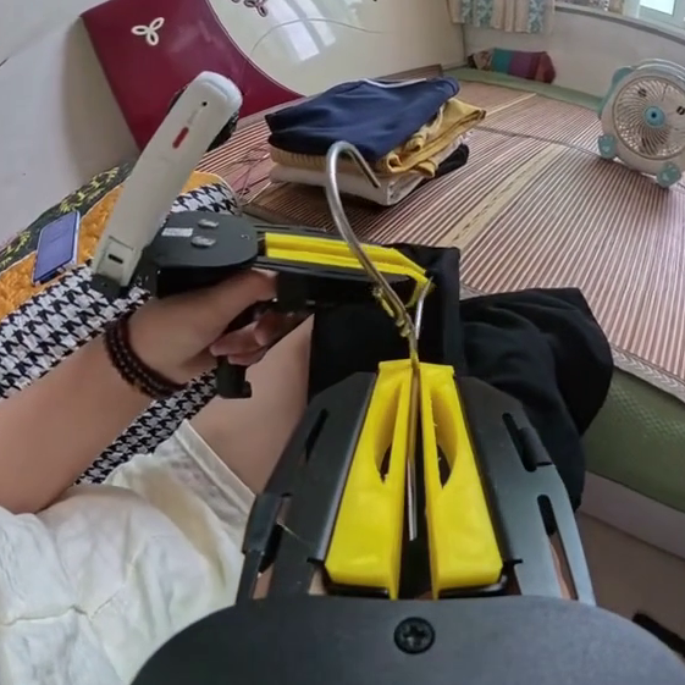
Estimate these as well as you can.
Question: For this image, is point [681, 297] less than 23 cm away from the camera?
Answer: no

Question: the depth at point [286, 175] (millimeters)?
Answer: 751 mm

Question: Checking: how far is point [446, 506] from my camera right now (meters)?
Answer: 0.066 m

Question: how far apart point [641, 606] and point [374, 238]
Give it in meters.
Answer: 1.097 m

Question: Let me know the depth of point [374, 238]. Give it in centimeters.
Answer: 62.0 cm

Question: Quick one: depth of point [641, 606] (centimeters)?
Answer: 45.4 cm

